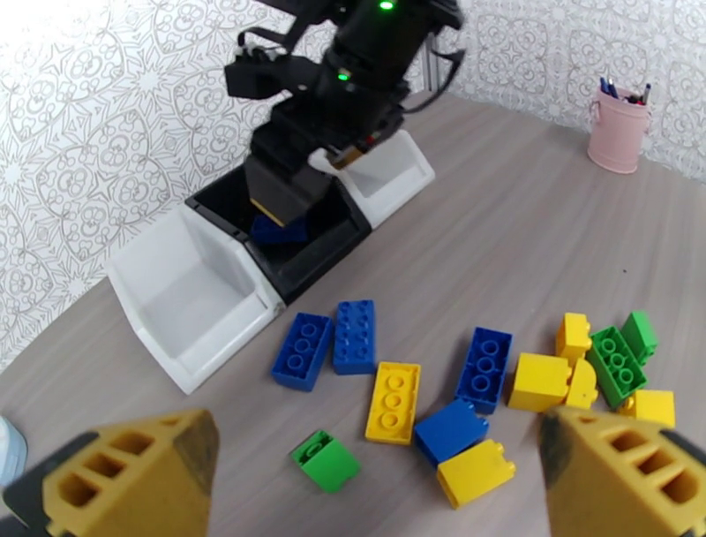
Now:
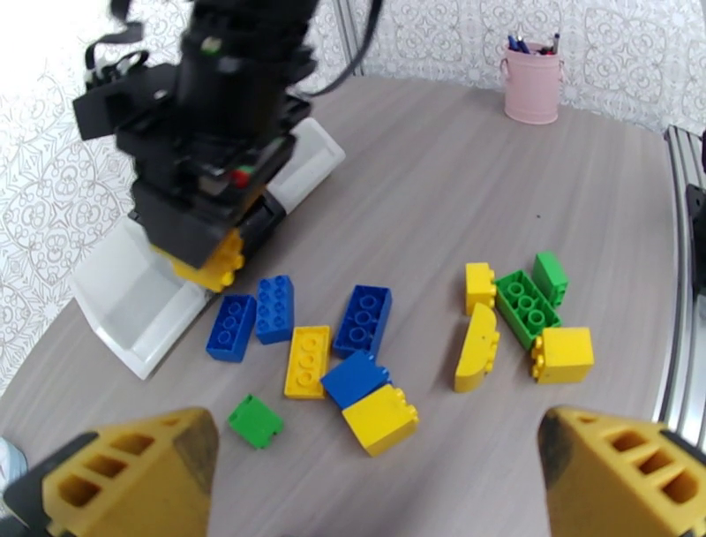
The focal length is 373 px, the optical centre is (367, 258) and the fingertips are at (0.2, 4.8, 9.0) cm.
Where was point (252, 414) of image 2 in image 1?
[327, 455]
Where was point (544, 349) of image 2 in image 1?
[635, 410]
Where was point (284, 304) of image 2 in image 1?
[369, 333]
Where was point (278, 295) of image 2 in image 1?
[362, 322]
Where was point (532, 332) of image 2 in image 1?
[622, 391]
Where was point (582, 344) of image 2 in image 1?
[666, 408]
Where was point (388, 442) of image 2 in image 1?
[479, 497]
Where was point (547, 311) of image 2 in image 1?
[636, 370]
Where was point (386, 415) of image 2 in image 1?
[486, 471]
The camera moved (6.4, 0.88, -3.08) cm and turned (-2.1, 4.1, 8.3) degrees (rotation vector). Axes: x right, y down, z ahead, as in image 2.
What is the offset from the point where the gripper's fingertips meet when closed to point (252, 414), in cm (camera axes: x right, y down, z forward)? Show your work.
Same point in image 1: (327, 455)
Lens distortion: too large to triangulate
Depth by eye ≈ 24.8 cm
Right of the camera ≈ -8.6 cm
Down from the camera ≈ 11.6 cm
From the fingertips = (right, down, depth) − fingertips = (-8.6, 11.6, 24.8) − (0.2, 4.8, 9.0) = (-8.8, 6.8, 15.8) cm
Between the fingers? no
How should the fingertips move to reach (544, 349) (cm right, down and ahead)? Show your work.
Same point in image 1: (635, 410)
Lens distortion: too large to triangulate
Depth by eye ≈ 23.8 cm
Right of the camera ≈ 12.7 cm
Down from the camera ≈ 6.6 cm
From the fingertips = (right, down, depth) − fingertips = (12.7, 6.6, 23.8) − (0.2, 4.8, 9.0) = (12.5, 1.8, 14.8) cm
Between the fingers? no
